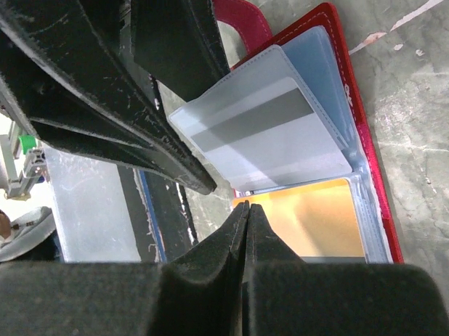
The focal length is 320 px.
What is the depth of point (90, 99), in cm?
9.8
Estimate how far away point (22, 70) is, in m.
0.101
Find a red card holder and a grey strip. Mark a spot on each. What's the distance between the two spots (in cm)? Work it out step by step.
Red card holder: at (322, 16), depth ≈ 14.4 cm
Grey strip: at (288, 107), depth ≈ 13.7 cm
Offset across the image ≈ 4.6 cm
Depth offset = 14.4 - 13.7 = 0.7 cm
Distance = √(offset across the image² + depth offset²) = √(4.6² + 0.7²) = 4.7 cm
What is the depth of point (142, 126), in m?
0.116
